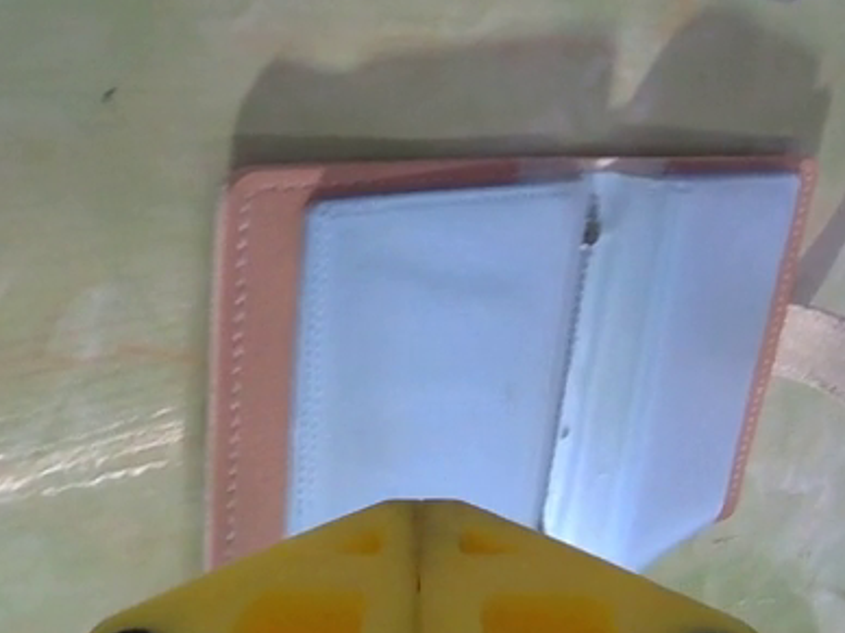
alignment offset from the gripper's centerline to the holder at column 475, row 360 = right by 10 millimeters / down by 26 millimeters
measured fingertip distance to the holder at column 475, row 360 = 63 millimeters
